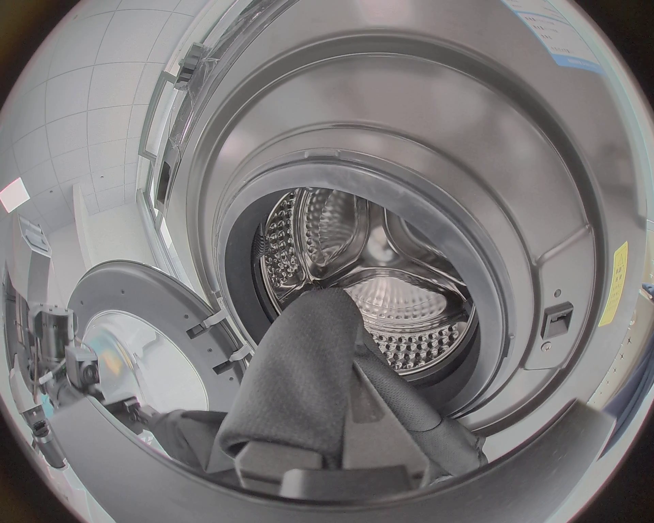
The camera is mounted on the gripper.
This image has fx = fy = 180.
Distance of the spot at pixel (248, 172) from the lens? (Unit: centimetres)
13.0
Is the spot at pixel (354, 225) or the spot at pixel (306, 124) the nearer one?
spot at pixel (306, 124)
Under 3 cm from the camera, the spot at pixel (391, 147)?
Nope.
